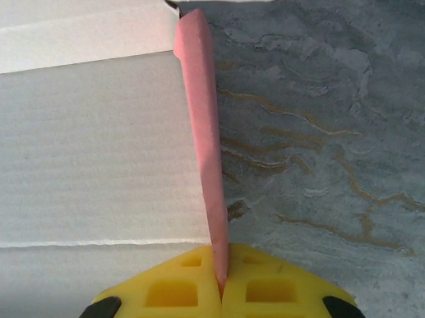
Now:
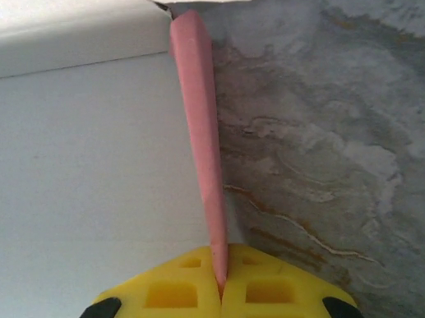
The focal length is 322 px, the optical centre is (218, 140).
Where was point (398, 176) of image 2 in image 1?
[369, 68]
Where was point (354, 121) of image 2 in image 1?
[339, 33]
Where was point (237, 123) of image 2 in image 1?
[248, 41]
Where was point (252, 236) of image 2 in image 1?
[263, 135]
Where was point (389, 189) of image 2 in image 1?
[365, 78]
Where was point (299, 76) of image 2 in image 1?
[299, 3]
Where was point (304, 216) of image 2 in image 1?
[306, 109]
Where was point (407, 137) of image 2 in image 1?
[373, 42]
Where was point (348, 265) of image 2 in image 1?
[341, 142]
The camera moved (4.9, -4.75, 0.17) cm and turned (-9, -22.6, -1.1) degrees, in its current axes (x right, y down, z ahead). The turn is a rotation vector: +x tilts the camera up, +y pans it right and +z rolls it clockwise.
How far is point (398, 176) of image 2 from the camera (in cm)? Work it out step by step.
Same point in image 1: (369, 68)
Lens distortion: small
With the camera's turn undone = (369, 68) rotated by (9, 22.6, 1.1) degrees = (594, -20)
Disparity in x = 594 - 398 = 196 px
Pixels from centre = 594 - 218 = 376 px
Depth = (focal length × move right - pixels from centre × move ahead) / disparity = (322 × 4.9 - 376 × 0.17) / 196 = (1577.8 - 63.92) / 196 = 1513.88 / 196 = 7.7 cm
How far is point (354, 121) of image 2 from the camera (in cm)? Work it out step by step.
Same point in image 1: (339, 33)
Lens distortion: small
With the camera's turn undone = (339, 33) rotated by (9, 22.6, 1.1) degrees = (545, -66)
Disparity in x = 545 - 354 = 191 px
Pixels from centre = 545 - 218 = 327 px
Depth = (focal length × move right - pixels from centre × move ahead) / disparity = (322 × 4.9 - 327 × 0.17) / 191 = (1577.8 - 55.59) / 191 = 1522.21 / 191 = 8.0 cm
